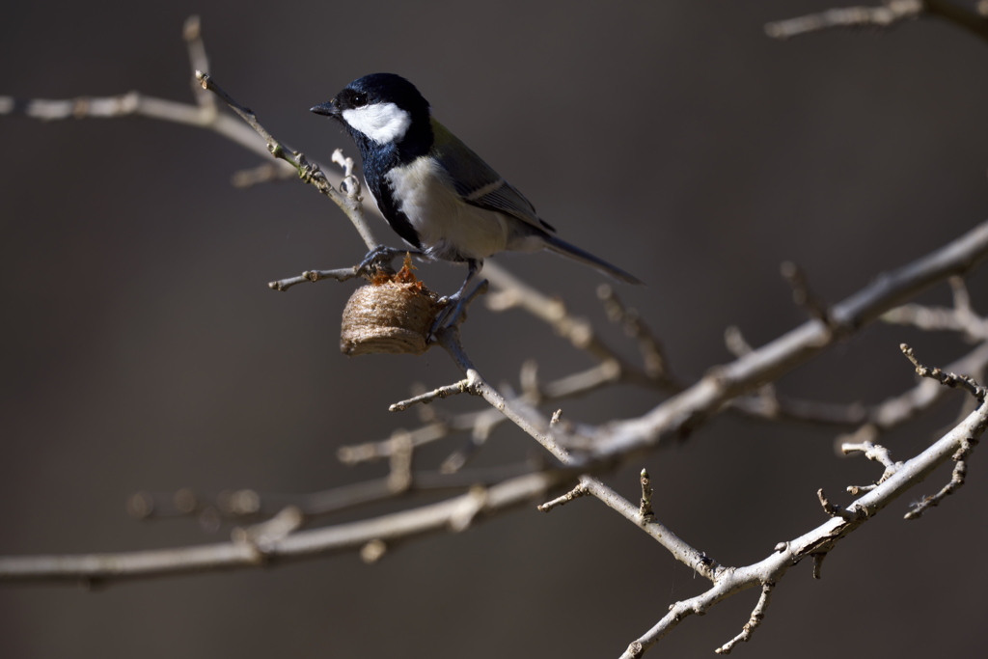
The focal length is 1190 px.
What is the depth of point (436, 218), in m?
0.40
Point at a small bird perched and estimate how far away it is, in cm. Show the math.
Location: (439, 182)
Endpoints: (335, 96), (637, 281)
Span in pixels = sqrt((637 - 335)**2 + (281 - 96)**2) = 354 px
True span ~ 12.2 cm
Depth = focal length * true span / span in pixels = 1190 * 12.2 / 354 = 41.0 cm
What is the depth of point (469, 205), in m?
0.42
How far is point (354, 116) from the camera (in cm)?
40.5
